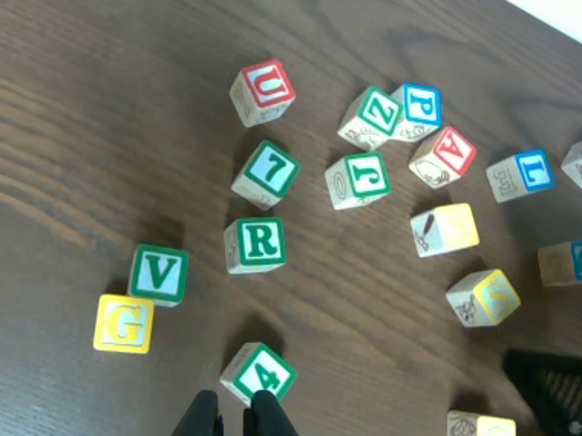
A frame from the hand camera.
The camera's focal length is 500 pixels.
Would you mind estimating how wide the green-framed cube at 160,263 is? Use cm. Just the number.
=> 3.2
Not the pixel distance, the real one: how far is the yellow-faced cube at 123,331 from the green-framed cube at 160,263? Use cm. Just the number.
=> 4.3
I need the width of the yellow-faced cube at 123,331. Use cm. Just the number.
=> 2.9
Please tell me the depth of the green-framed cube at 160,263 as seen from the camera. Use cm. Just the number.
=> 28.7
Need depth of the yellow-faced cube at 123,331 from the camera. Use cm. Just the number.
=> 27.4
